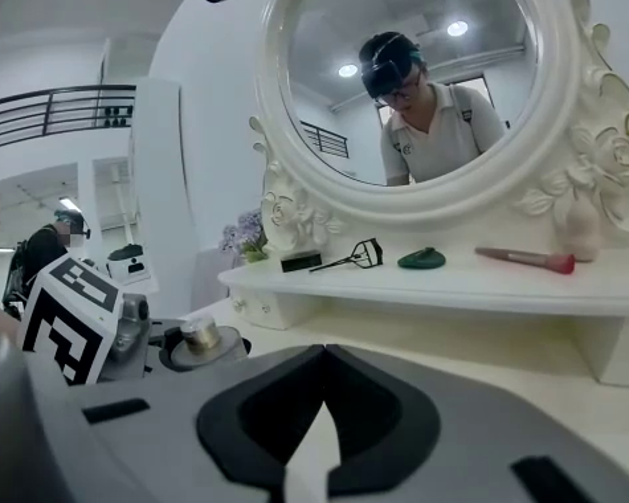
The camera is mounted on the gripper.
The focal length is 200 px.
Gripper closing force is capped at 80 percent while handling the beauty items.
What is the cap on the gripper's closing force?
80 percent

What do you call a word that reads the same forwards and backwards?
A palindrome

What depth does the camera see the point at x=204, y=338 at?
The camera is 0.149 m from the point at x=204, y=338.

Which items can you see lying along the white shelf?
Small black object, eyelash curler, green oval object, makeup brush

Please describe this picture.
A gripper faces a white vanity with an ornate round mirror, beauty items on its shelf, and a person wearing headgear in the reflection.

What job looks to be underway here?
Someone seems to be using a gripper to handle makeup items on a vanity table.

